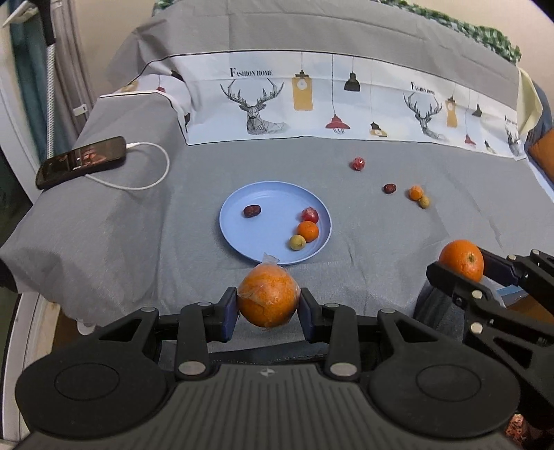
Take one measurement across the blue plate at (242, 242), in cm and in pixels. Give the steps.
Physical size: about 20.2 cm
Edge pixels: (218, 216), (332, 229)
Size in pixels = sqrt((332 - 218)^2 + (229 - 216)^2) = 115 px
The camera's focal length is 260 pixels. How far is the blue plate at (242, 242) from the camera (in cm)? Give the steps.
Depth = focal length * physical size / size in pixels = 260 * 20.2 / 115 = 45.7 cm
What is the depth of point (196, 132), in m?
0.67
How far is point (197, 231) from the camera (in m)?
0.46
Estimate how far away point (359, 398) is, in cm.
4.8
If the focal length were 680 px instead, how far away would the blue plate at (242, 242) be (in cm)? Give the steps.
Depth = focal length * physical size / size in pixels = 680 * 20.2 / 115 = 119.4 cm
